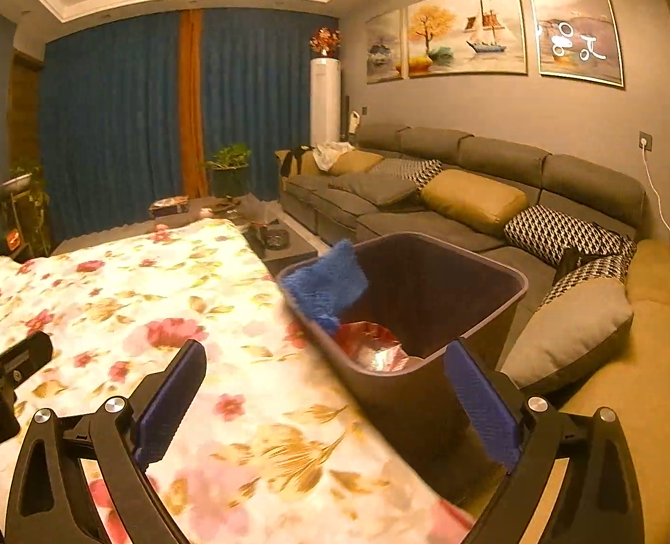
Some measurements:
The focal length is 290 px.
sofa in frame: true
